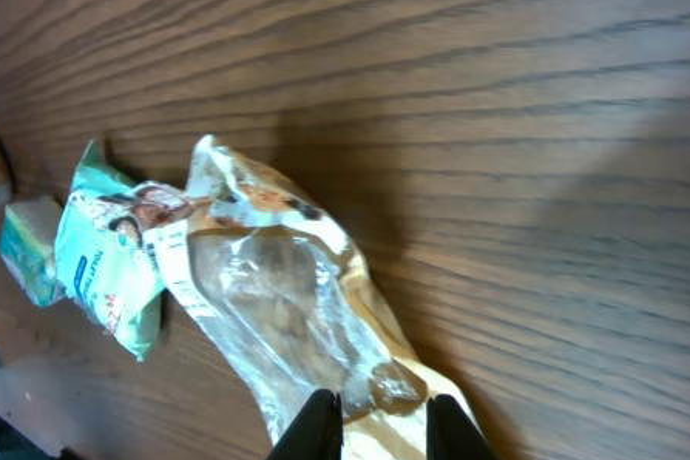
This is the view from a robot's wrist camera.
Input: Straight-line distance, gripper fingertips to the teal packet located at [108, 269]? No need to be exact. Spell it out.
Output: twenty-two centimetres
